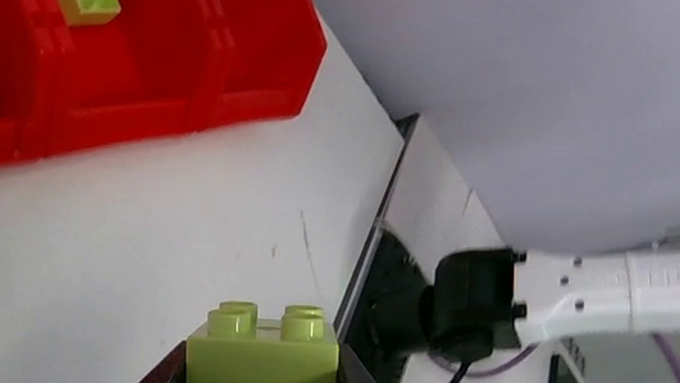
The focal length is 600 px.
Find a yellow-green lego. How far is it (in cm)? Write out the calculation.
Position in the image: (258, 376)
Endpoints: (187, 362), (336, 370)
Size in the image = √((336 - 187)² + (370 - 362)²) = 149 px
Real size ≈ 3.2 cm
Distance = focal length × real size / size in the image = 600 × 3.2 / 149 = 12.9 cm
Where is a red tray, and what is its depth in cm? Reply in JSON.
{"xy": [215, 41], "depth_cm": 37.6}
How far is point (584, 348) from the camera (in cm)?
106.1
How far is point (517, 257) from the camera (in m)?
0.47
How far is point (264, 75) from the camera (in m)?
0.50
